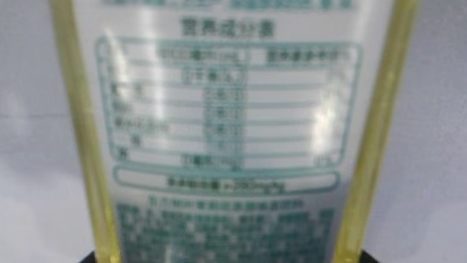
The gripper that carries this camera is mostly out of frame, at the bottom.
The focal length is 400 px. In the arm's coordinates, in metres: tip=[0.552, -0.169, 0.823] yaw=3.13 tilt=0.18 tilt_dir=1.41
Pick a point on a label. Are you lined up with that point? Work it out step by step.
Label: pixel (231, 97)
Spot straight below the gripper: (223, 255)
Gap right in the image: about 0.001 m
Gap up in the image: about 0.066 m
Image right, in the arm's axes = (cos(yaw), sin(yaw)) = (cos(3.13), sin(3.13)) = (-1.000, 0.012)
Image up, in the arm's axes = (-sin(yaw), cos(yaw)) = (-0.012, -1.000)
Move = gap right * image right + gap up * image up = 0.001 * (-1.000, 0.012) + 0.066 * (-0.012, -1.000) = (-0.002, -0.066) m
New position = tip + move = (0.552, -0.169) + (-0.002, -0.066) = (0.550, -0.235) m
Length of the move = sqrt((-0.002)^2 + (-0.066)^2) = 0.066 m
Lined up (within 0.02 m)? 0.066 >= 0.02, so no
